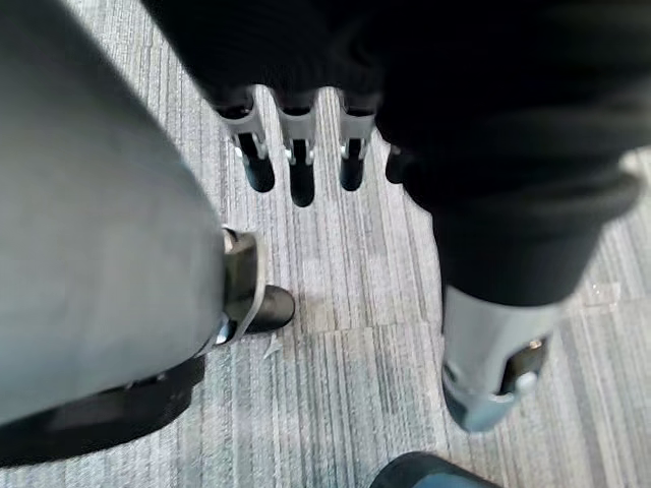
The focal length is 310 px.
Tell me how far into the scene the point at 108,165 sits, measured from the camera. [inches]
3.1 in.
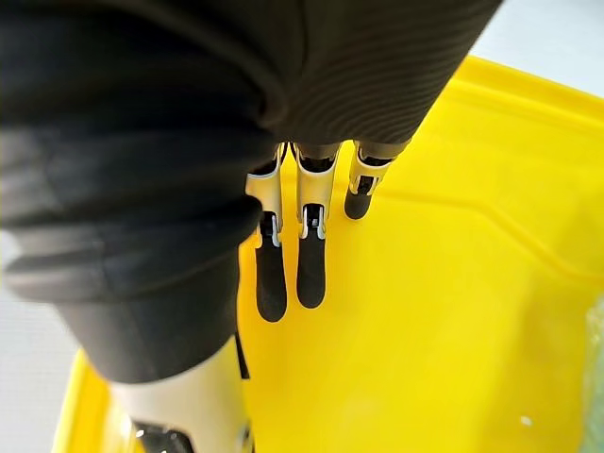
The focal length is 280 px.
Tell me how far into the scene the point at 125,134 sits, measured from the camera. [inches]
1.7 in.
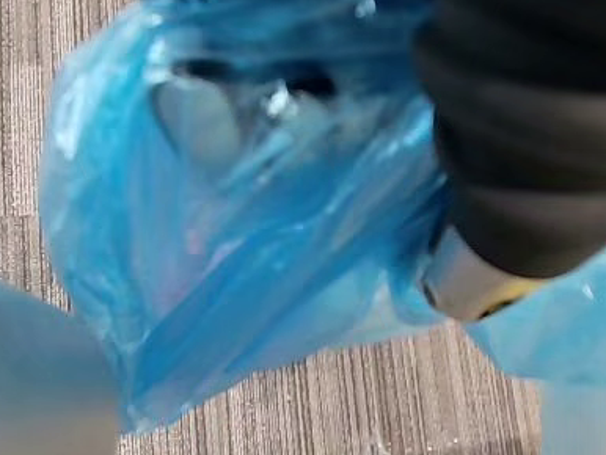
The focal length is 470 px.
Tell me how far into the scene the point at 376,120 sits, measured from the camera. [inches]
3.3 in.
